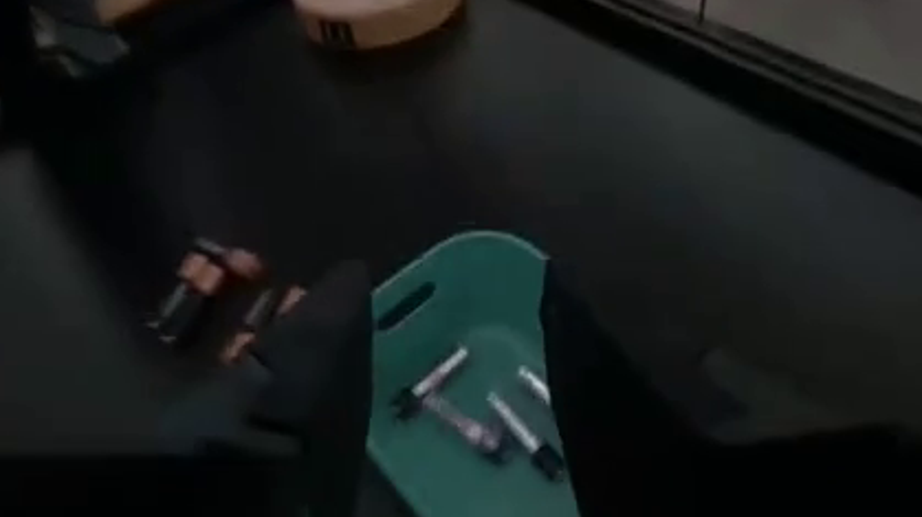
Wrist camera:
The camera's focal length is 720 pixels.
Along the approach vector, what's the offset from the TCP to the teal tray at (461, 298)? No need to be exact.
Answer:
It's 19 cm.
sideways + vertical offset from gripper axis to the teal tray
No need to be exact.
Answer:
Approximately 3 cm to the right and 12 cm down.
